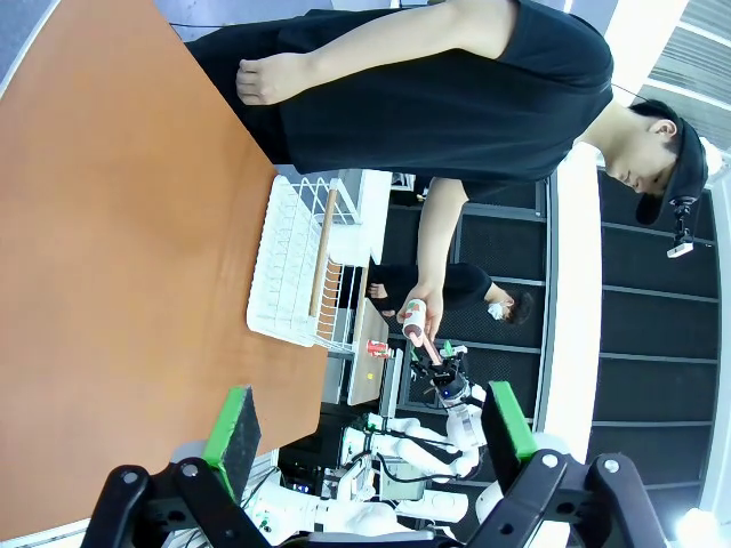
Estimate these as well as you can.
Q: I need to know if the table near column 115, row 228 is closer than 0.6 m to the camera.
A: yes
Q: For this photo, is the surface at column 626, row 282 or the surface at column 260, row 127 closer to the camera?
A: the surface at column 260, row 127
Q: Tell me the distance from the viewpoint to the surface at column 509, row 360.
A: roughly 3.27 m
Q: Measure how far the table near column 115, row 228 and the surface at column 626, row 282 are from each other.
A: roughly 3.75 m
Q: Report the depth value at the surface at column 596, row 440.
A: roughly 2.91 m
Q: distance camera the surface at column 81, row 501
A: roughly 0.33 m
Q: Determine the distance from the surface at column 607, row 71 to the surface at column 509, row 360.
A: roughly 3.00 m
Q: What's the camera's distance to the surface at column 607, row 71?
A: roughly 0.56 m
